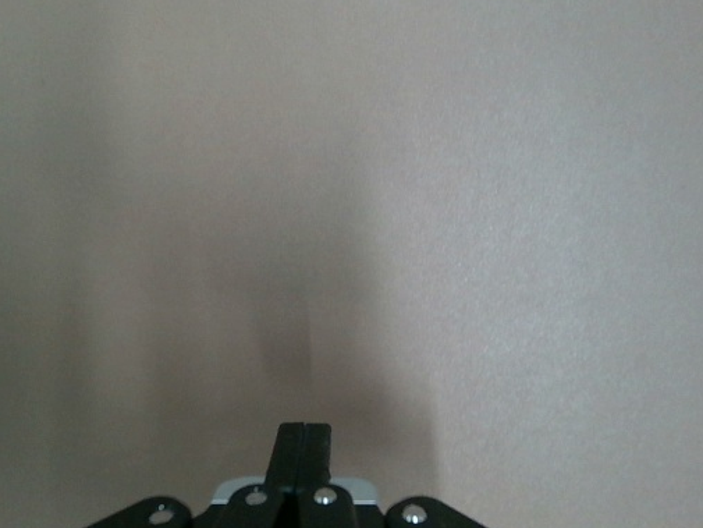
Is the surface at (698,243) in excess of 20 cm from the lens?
No

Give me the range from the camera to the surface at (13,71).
The depth of the surface at (13,71) is 15.7 cm.

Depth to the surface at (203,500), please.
The estimated depth of the surface at (203,500) from the camera is 15.4 cm.

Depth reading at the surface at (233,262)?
In this image, the depth of the surface at (233,262) is roughly 15.2 cm.

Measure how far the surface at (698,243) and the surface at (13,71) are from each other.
The surface at (698,243) and the surface at (13,71) are 20.2 cm apart.

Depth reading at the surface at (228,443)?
The camera sees the surface at (228,443) at a depth of 15.3 cm.

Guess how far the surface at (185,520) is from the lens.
The distance between the lens and the surface at (185,520) is 11.0 cm.

